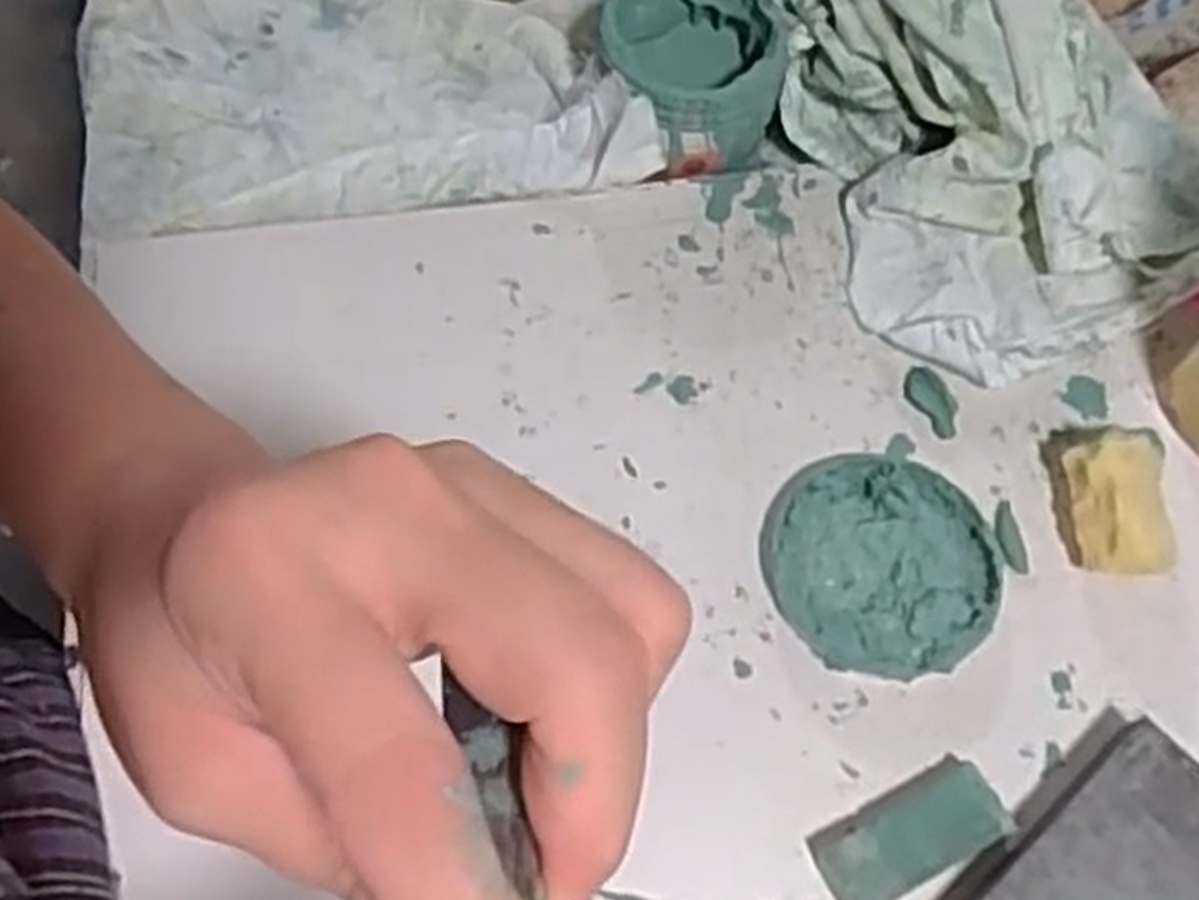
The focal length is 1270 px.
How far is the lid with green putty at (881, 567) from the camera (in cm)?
47.3
